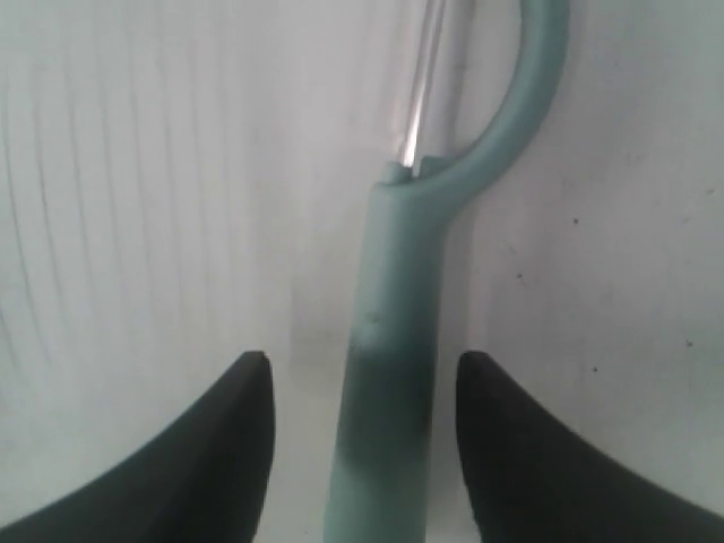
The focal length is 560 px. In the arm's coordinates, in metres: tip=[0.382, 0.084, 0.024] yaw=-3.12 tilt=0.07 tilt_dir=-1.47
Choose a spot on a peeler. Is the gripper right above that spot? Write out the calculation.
Peeler: pixel (390, 329)
Spot straight below the gripper: (367, 403)
Offset right in the picture ≈ 0.004 m
Offset up in the picture ≈ 0.017 m
Picture right, in the arm's axes = (cos(yaw), sin(yaw)) = (cos(-3.12), sin(-3.12)) = (-1.000, -0.022)
Picture up, in the arm's axes = (-sin(yaw), cos(yaw)) = (0.022, -1.000)
Move = offset right × picture right + offset up × picture up = 0.004 × (-1.000, -0.022) + 0.017 × (0.022, -1.000) = (-0.004, -0.017) m
Target = tip + move = (0.382, 0.084) + (-0.004, -0.017) = (0.378, 0.067) m
Distance to move = √((-0.004)² + (-0.017)²) = 0.017 m
Lined up (within 0.02 m)? 0.017 < 0.02, so yes
